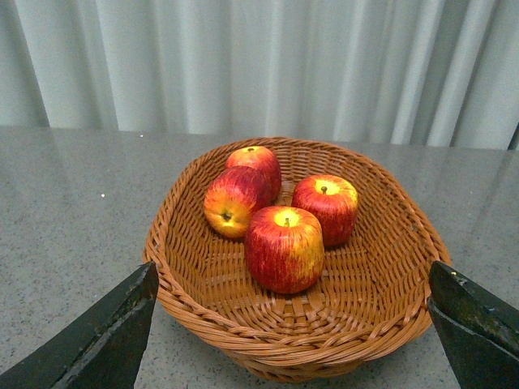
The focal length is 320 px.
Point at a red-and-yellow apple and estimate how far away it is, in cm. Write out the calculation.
Position in the image: (238, 192)
Edge pixels: (213, 227), (258, 170)
Size in the image = √((258 − 213)² + (227 − 170)²) = 73 px
True size ≈ 7.4 cm
Distance from the camera = focal length × true size / size in the image = 320 × 7.4 / 73 = 32.4 cm
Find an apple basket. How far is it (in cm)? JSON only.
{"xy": [365, 308], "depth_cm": 26.3}
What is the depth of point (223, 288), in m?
0.28
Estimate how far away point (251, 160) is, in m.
0.36
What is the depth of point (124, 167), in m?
0.52
